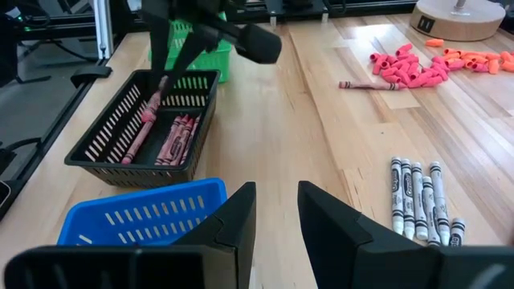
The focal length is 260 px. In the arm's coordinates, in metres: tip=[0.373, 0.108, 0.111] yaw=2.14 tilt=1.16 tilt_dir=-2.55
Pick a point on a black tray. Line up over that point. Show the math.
Black tray: at (178, 102)
Going straight down, the gripper lands at: (278, 288)
Gap right in the image ≈ -0.118 m
Gap up in the image ≈ 0.220 m
Image right, in the arm's axes = (cos(yaw), sin(yaw)) = (cos(2.14), sin(2.14)) = (-0.539, 0.842)
Image up, in the arm's axes = (-sin(yaw), cos(yaw)) = (-0.842, -0.539)
Move = gap right · image right + gap up · image up = -0.118 · (-0.539, 0.842) + 0.220 · (-0.842, -0.539) = (-0.122, -0.218) m
New position = tip + move = (0.373, 0.108) + (-0.122, -0.218) = (0.251, -0.110) m
Length of the move = √((-0.122)² + (-0.218)²) = 0.250 m
Lined up before moving (within 0.02 m)? 0.250 ≥ 0.02, so no
